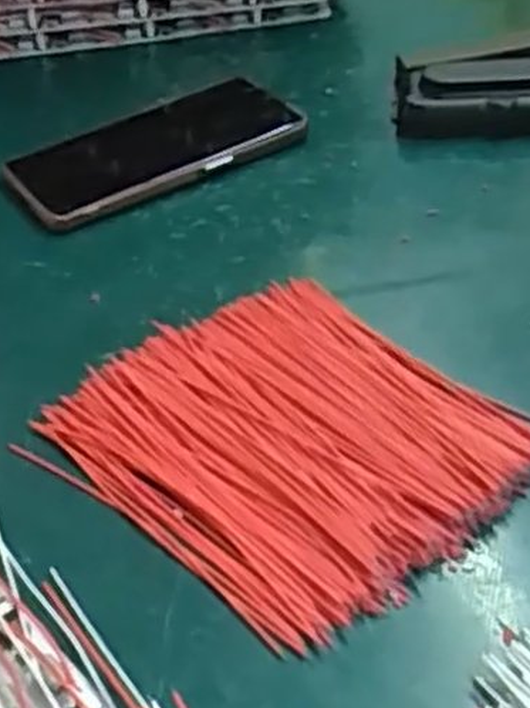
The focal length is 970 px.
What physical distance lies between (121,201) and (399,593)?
0.895 ft

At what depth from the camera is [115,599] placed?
1.054 ft

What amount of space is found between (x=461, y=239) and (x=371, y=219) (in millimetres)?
45

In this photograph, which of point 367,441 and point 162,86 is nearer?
point 367,441

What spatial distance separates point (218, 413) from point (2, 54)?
408 mm

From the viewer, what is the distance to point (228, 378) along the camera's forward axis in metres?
0.386

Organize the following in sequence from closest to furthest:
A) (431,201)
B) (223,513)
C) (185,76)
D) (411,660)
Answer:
(411,660)
(223,513)
(431,201)
(185,76)

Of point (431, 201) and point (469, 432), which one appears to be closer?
point (469, 432)

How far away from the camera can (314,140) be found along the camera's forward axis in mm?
553

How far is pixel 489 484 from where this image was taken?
345 millimetres

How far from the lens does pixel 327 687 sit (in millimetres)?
299

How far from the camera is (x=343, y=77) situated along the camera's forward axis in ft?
1.992

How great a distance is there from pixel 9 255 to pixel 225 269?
4.41 inches

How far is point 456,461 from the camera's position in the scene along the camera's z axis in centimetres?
35.1

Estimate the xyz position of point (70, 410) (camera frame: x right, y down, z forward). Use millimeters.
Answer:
(-78, 23, 384)

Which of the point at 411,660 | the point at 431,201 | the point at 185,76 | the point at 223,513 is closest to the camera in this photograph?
the point at 411,660

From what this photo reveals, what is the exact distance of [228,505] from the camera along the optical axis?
34.7cm

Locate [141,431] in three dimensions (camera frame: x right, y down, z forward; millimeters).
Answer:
(-49, 30, 375)

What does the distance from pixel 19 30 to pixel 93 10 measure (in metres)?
0.053

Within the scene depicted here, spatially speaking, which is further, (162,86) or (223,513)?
(162,86)

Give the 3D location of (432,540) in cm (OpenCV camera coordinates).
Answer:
(5.6, 6.3, 32.9)

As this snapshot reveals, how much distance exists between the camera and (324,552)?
328 mm

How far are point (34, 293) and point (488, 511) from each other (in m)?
0.236
